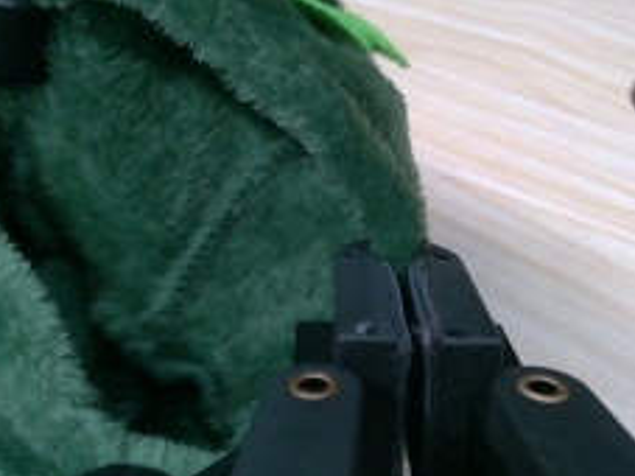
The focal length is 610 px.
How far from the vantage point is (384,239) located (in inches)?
3.99

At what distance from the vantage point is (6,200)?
0.469 ft

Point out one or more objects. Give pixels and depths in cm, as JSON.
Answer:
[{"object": "light green tag", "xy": [348, 26], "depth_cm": 12.8}, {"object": "cloth", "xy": [160, 189], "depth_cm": 13.8}]

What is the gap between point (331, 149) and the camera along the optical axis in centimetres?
10.0

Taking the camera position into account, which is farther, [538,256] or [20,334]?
[538,256]

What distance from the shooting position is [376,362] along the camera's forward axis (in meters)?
0.075

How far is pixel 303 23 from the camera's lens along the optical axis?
110mm

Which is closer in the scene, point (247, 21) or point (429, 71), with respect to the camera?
point (247, 21)

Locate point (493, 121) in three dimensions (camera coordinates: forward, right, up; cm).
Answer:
(26.7, 7.8, 5.1)

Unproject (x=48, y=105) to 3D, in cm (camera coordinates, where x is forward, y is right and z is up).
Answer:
(13.2, -5.8, 2.9)

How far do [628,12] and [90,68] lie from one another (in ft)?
0.921

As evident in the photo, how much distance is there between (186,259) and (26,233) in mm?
44

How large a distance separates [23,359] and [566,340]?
0.520ft

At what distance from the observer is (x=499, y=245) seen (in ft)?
0.732

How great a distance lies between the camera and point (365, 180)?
0.333 ft

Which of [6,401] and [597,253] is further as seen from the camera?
[597,253]

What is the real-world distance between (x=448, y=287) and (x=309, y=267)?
32mm

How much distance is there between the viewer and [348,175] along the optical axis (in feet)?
0.330
